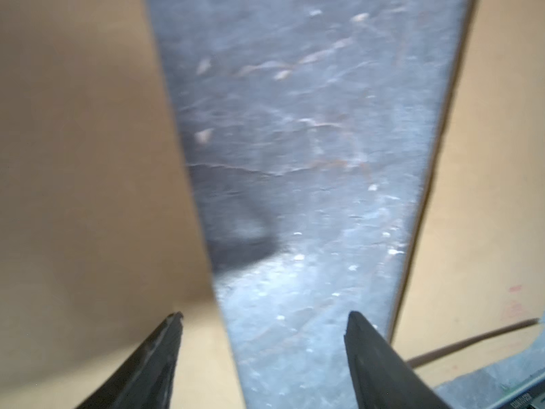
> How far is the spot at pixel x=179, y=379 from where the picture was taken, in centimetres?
10.8 centimetres
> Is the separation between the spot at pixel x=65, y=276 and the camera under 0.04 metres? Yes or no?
No
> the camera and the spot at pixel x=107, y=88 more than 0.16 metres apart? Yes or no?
No
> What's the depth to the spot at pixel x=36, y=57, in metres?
0.064 metres
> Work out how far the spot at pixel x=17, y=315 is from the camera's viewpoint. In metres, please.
0.076 metres
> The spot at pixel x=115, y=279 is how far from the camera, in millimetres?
86 millimetres
